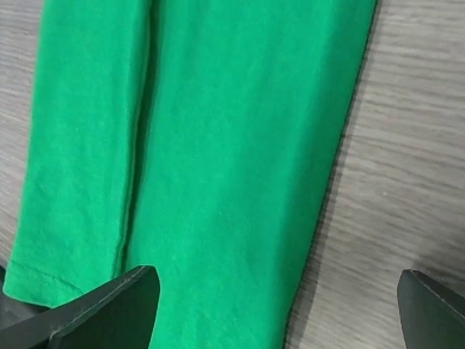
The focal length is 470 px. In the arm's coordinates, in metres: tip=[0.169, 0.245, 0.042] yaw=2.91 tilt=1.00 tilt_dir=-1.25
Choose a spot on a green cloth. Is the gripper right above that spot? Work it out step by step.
Green cloth: at (199, 71)
Where the gripper would land: (326, 270)
Gap right in the picture ≈ -0.062 m
Gap up in the picture ≈ 0.080 m
Picture right, in the arm's axes = (cos(yaw), sin(yaw)) = (cos(2.91), sin(2.91)) = (-0.973, 0.230)
Picture up, in the arm's axes = (-sin(yaw), cos(yaw)) = (-0.230, -0.973)
Move = gap right × picture right + gap up × picture up = -0.062 × (-0.973, 0.230) + 0.080 × (-0.230, -0.973) = (0.042, -0.092) m
New position = tip + move = (0.169, 0.245) + (0.042, -0.092) = (0.211, 0.153) m
Distance to move = √(0.042² + (-0.092)²) = 0.101 m
Lined up (within 0.02 m)? 0.101 ≥ 0.02, so no
